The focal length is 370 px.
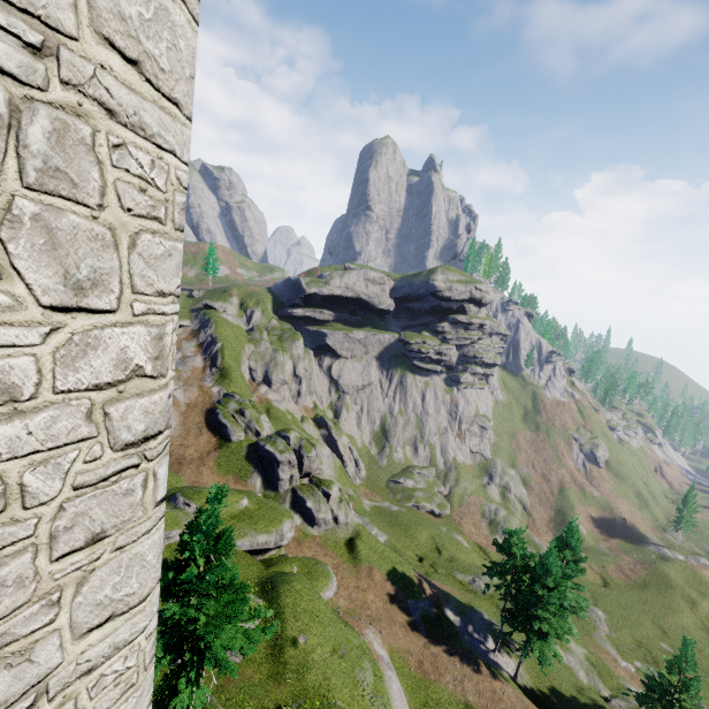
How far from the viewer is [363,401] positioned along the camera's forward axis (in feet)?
250

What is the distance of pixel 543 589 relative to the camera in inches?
1240

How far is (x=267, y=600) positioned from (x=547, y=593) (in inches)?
905

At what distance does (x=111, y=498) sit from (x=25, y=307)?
1862 mm

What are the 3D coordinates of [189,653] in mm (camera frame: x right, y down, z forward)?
(-5827, 10532, 12944)

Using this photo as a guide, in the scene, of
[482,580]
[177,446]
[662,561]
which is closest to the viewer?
[177,446]

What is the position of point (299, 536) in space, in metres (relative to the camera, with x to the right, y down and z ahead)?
(-5.61, 18.69, 37.68)

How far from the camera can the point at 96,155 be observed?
8.94 ft

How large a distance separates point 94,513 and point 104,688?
6.65ft

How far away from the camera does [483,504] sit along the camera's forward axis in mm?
70094

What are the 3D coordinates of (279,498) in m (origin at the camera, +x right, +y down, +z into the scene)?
(-8.28, 15.86, 40.35)

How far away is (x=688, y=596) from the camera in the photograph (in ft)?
186

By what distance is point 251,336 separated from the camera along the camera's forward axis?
69.1 metres

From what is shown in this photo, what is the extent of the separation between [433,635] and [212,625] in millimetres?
29272

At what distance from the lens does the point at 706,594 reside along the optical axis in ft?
190

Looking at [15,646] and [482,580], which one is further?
[482,580]

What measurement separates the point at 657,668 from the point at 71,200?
67.7 meters

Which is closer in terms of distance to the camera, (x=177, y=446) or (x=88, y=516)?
(x=88, y=516)

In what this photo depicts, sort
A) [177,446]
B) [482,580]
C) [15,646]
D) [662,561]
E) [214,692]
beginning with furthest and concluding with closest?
[662,561] > [482,580] > [177,446] > [214,692] > [15,646]

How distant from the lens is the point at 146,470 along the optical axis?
3.68 metres

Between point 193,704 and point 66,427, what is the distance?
14.6m

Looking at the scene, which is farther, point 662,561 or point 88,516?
point 662,561

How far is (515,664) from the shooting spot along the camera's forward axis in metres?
34.8
